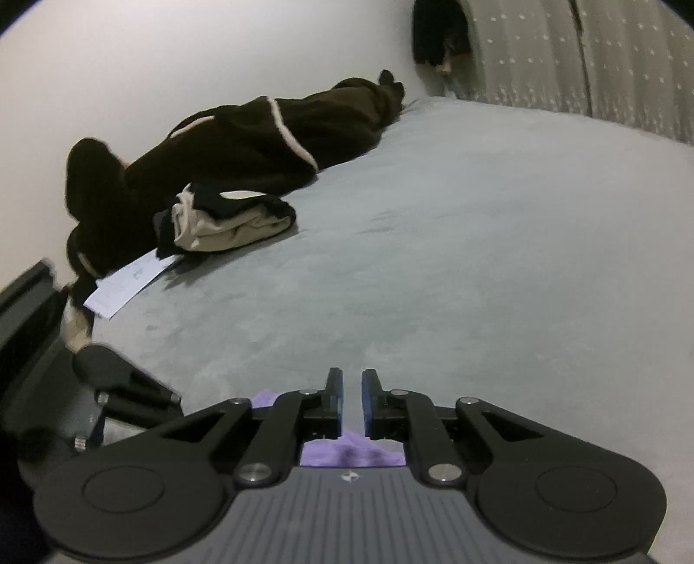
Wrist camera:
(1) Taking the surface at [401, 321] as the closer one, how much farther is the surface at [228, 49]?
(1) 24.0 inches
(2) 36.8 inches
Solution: (2)
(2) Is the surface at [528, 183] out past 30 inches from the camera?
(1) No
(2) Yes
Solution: (1)
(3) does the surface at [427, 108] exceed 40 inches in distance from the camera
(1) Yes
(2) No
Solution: (1)
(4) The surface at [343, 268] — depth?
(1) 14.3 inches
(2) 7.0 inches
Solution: (1)
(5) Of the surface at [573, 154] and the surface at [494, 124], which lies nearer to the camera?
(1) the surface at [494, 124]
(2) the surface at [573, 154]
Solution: (2)
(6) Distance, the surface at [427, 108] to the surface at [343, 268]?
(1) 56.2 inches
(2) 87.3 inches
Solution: (1)
